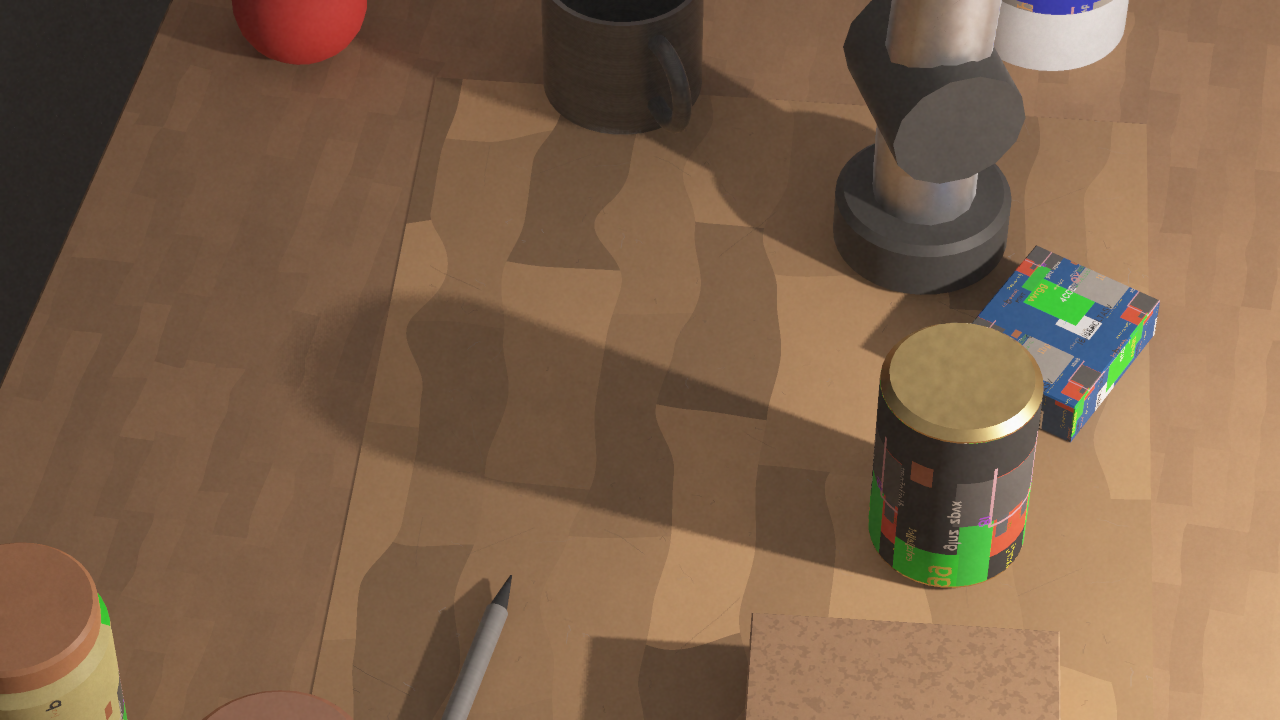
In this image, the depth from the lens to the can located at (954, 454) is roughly 153 centimetres.
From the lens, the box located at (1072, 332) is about 168 centimetres away.
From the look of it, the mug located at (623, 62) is 177 centimetres from the camera.
